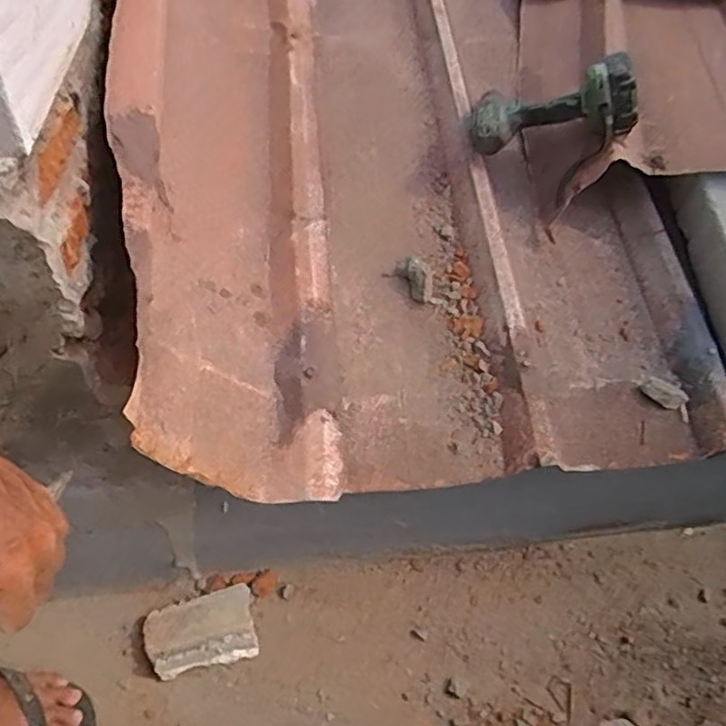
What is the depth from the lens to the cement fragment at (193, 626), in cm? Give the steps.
Opposite edges: (143, 648), (253, 618)
Real size across the view ~ 14.3 cm
Size in the image = sqrt((253 - 143)**2 + (648 - 618)**2) = 114 px
Focal length ~ 630 px
Depth = focal length * real size / size in the image = 630 * 14.3 / 114 = 79.0 cm
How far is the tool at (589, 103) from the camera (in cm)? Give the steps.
Opposite edges: (468, 132), (637, 89)
Real size across the view ~ 24.7 cm
Size in the image = sqrt((637 - 468)**2 + (132 - 89)**2) = 174 px
Depth = focal length * real size / size in the image = 630 * 24.7 / 174 = 89.4 cm
